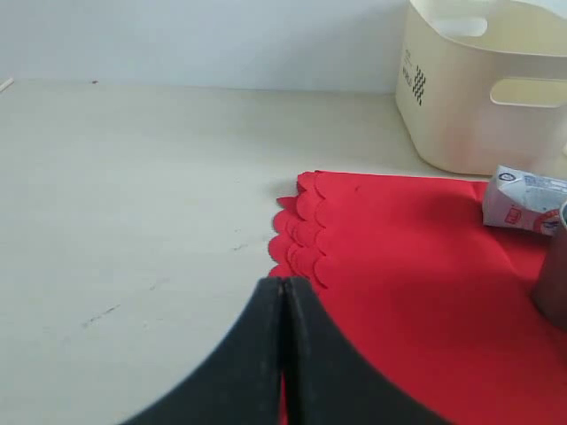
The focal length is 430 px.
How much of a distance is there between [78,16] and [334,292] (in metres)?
0.525

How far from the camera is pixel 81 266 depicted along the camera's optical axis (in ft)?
1.162

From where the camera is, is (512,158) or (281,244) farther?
(512,158)

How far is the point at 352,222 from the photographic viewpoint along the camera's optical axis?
402mm

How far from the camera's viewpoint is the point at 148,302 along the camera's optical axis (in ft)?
1.071

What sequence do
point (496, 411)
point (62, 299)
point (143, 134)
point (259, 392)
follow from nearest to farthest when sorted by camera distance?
1. point (259, 392)
2. point (496, 411)
3. point (62, 299)
4. point (143, 134)

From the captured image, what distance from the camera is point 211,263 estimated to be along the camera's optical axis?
0.361m

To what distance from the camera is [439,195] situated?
0.441 metres

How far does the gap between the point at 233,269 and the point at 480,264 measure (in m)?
0.205

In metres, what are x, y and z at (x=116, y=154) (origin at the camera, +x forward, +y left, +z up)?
(0.497, 0.187, 0.044)

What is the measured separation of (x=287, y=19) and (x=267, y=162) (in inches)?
9.06

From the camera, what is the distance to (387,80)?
2.137 ft

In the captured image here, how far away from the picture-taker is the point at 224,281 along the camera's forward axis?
346 mm

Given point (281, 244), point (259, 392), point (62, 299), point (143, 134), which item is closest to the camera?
point (259, 392)

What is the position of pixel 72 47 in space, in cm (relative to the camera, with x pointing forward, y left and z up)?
(63.0, 30.0, 20.8)

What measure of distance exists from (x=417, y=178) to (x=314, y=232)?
0.145 meters

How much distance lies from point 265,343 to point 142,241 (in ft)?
1.056

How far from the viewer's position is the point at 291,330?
92mm

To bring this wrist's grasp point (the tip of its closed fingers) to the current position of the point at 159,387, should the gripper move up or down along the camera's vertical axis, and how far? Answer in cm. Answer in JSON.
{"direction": "down", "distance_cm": 8.9}

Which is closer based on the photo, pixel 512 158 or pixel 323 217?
pixel 323 217

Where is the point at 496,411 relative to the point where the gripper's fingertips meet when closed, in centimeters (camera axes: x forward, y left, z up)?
(14.5, -12.7, -9.9)

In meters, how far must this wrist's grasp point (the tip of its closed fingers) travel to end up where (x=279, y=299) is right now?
0.021

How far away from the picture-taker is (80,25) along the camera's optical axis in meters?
0.610

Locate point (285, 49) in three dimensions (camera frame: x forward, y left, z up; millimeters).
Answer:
(625, -5, 206)

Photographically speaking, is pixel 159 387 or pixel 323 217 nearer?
pixel 159 387

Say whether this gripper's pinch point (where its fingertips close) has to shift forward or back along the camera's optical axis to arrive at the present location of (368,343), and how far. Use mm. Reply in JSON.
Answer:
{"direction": "forward", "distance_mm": 180}

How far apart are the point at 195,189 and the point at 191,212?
0.127 feet
